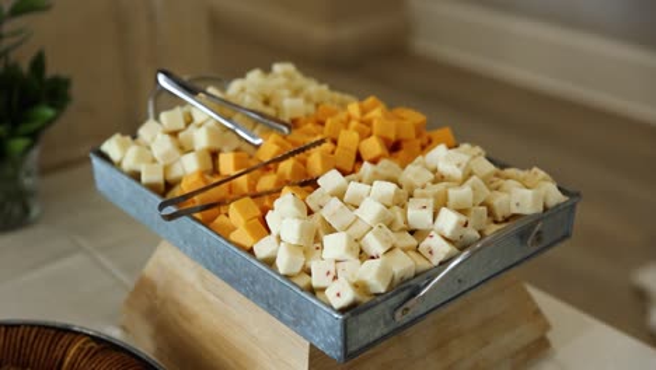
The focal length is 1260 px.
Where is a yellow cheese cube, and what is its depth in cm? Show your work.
Pixel: (248, 233)
Edges: (233, 241), (262, 224)
Apparent size = sqrt((262 - 233)**2 + (241 - 224)**2) = 34 px
Real size ~ 2.5 cm
Distance from the camera = focal length * real size / apparent size = 1260 * 2.5 / 34 = 92.6 cm
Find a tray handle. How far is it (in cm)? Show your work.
Pixel: (452, 266)
Edges: (394, 310), (541, 222)
Apparent size = sqrt((541 - 394)**2 + (310 - 222)**2) = 171 px
Real size ~ 12.0 cm
Distance from the camera = focal length * real size / apparent size = 1260 * 12.0 / 171 = 88.4 cm
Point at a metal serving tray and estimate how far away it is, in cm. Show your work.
Pixel: (309, 306)
Edges: (98, 188), (565, 238)
Apparent size = sqrt((565 - 98)**2 + (238 - 188)**2) = 470 px
Real size ~ 34.1 cm
Distance from the camera = focal length * real size / apparent size = 1260 * 34.1 / 470 = 91.4 cm
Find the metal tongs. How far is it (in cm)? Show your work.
Pixel: (230, 178)
Edges: (160, 215), (325, 139)
Apparent size = sqrt((325 - 160)**2 + (215 - 139)**2) = 182 px
Real size ~ 13.7 cm
Distance from the camera = focal length * real size / apparent size = 1260 * 13.7 / 182 = 94.8 cm
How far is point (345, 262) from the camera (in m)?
0.894
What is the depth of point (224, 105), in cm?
109.6
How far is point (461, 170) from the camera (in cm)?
98.8
